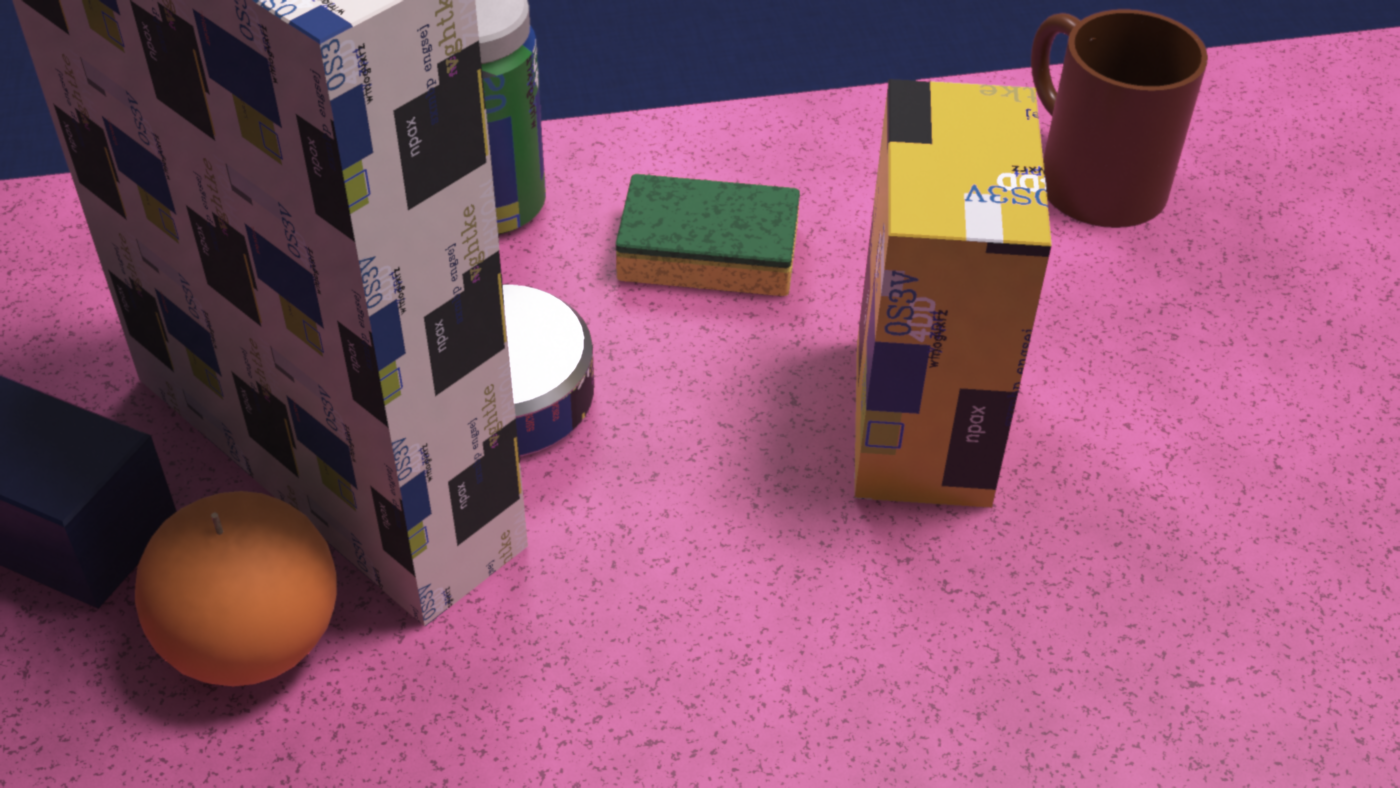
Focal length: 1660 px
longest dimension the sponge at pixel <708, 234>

Approximately 8.7 cm.

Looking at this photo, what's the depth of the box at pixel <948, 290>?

Approximately 64.1 cm.

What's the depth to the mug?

Approximately 81.8 cm.

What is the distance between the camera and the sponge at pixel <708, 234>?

Approximately 81.7 cm.

